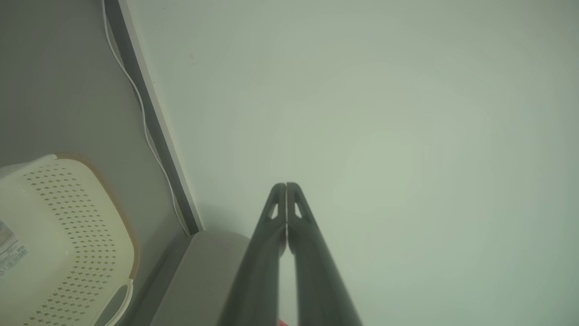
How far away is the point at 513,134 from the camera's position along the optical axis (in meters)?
0.668

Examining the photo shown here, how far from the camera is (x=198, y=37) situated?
0.604m

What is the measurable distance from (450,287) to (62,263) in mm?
1437

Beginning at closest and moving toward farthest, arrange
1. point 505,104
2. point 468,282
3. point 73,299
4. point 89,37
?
point 73,299 → point 89,37 → point 505,104 → point 468,282

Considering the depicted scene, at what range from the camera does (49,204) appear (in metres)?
0.403

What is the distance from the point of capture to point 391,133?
27.82 inches

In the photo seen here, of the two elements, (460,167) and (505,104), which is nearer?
(505,104)

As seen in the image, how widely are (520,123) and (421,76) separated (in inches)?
14.35

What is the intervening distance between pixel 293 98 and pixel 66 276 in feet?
2.288

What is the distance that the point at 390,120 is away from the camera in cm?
68.5

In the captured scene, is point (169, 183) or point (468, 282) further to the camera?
point (468, 282)

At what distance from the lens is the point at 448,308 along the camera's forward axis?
1.110 m

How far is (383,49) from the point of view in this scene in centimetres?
59.3

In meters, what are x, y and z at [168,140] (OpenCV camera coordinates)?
(-0.421, -0.107, 0.754)

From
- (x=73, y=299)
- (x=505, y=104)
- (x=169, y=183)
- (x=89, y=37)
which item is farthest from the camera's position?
(x=169, y=183)

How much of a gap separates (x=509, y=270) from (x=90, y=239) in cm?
151.8

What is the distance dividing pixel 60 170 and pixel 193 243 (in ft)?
1.574

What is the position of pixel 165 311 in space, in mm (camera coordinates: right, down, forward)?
(-330, 370, 564)

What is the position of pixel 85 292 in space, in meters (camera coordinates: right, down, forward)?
(-0.405, 0.240, 0.411)

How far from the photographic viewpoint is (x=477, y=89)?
2.037 feet

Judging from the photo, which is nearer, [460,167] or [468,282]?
[460,167]

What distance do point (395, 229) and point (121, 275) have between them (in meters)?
0.899

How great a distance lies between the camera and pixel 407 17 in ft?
1.806
